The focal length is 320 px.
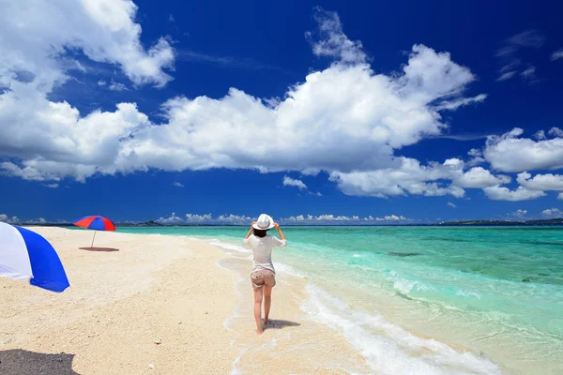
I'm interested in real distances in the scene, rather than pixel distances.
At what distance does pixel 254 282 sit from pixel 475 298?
7.92m

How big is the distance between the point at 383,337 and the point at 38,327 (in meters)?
6.50

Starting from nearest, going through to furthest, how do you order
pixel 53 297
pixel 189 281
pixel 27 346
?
pixel 27 346 < pixel 53 297 < pixel 189 281

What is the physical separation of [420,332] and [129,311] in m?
6.40

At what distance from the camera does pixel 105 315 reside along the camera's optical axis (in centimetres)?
673

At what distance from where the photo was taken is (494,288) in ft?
40.1

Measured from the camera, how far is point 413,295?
1054cm

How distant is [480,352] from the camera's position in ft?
20.0

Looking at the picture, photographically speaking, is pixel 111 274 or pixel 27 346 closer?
pixel 27 346

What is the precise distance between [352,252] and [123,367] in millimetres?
21975

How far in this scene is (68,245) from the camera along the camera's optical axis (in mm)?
20594

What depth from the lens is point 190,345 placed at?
5633mm

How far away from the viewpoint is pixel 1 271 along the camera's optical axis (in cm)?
348

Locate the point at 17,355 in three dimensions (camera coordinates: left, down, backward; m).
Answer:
(3.87, 2.47, -4.75)

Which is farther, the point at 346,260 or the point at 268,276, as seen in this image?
the point at 346,260

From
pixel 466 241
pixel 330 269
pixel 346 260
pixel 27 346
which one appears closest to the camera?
pixel 27 346

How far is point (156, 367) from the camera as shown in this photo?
4.78m

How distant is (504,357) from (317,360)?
3.57 metres

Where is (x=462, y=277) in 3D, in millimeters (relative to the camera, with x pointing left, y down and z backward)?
(-8003, 4012, -14375)

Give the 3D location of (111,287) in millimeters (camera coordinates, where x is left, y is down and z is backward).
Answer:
(4859, 2851, -9258)

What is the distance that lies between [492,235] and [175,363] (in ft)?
201

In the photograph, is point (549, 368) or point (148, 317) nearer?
point (549, 368)

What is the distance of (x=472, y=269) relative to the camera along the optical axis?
16844mm
